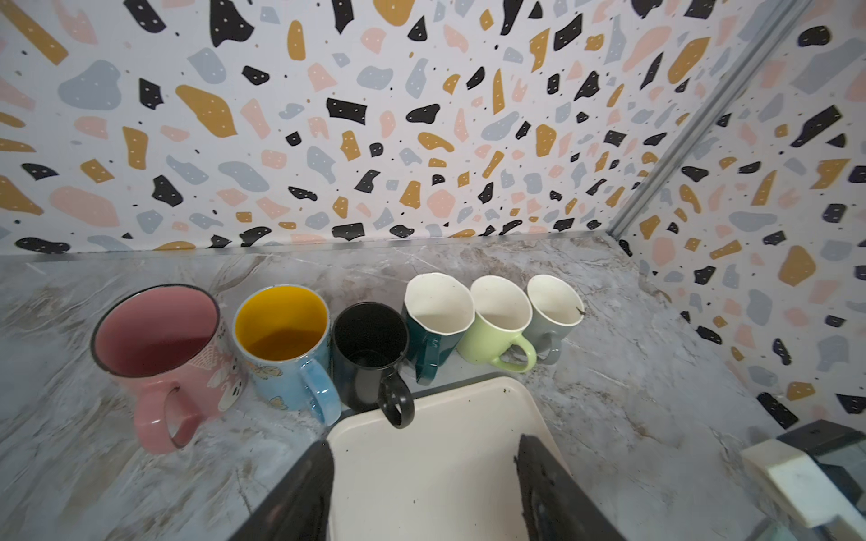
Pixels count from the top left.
**Question:** Which side of the pale green mug at [503, 309], right or left in the camera view, faces away from the black mug at [368, 333]?
**Answer:** Right

**Question:** If the pale green mug at [503, 309] tows the black mug at [368, 333] behind it, which way is the pair heading in the image, right or left?
**Answer:** Right

